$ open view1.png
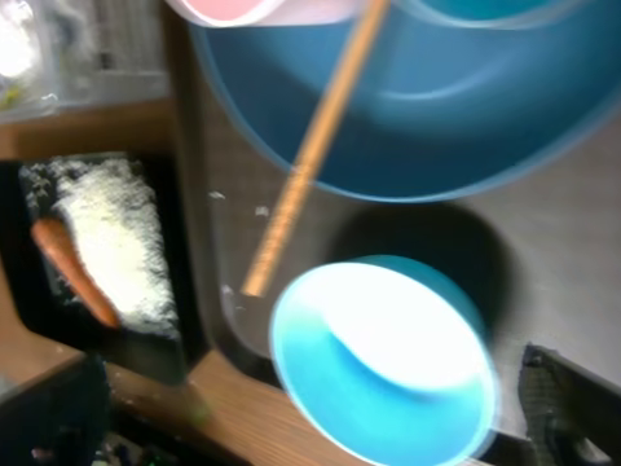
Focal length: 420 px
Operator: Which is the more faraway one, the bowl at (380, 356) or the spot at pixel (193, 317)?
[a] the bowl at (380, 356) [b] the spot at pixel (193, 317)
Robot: b
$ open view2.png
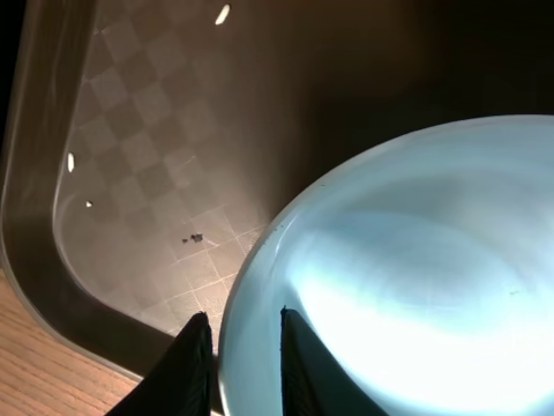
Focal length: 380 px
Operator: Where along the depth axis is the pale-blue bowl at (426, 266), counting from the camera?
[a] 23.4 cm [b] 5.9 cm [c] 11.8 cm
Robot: c
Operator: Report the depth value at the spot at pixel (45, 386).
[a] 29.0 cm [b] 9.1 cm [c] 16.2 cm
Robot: c
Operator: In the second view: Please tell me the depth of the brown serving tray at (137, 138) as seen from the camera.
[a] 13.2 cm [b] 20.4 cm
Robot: a
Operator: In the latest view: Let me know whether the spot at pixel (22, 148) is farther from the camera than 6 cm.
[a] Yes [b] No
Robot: a
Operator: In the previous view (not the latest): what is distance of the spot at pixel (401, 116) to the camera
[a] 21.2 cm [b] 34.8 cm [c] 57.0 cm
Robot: a
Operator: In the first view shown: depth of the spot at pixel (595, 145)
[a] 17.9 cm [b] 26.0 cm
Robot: a
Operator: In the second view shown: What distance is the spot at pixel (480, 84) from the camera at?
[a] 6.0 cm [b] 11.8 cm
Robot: b
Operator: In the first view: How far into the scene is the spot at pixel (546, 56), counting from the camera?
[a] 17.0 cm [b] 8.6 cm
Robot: a
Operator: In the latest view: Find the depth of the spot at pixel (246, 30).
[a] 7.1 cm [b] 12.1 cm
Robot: b
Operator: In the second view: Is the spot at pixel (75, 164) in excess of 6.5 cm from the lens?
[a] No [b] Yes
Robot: b
